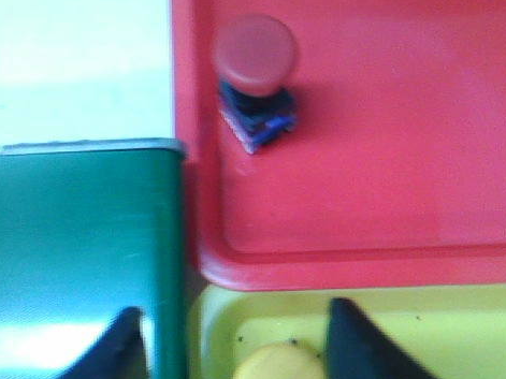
Estimate the red button's real width, not how big it looks in the image. Use m. Just the number.
0.037
How far does the camera sit from the red tray, in m? Just the number.
0.301
Find the distance between the red button and the camera. Use m. Just the number.
0.238
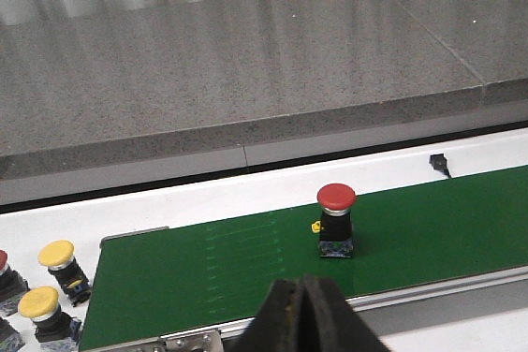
Estimate the yellow button at (57, 253)'s real width, not how big it looks in the image. Use m. Just the number.
0.037
How far does the camera sit from the red button at (335, 197), in m? Just the number.
0.442
Find the distance between the yellow button at (57, 253) and the camera. Use m. Just the number.
0.514
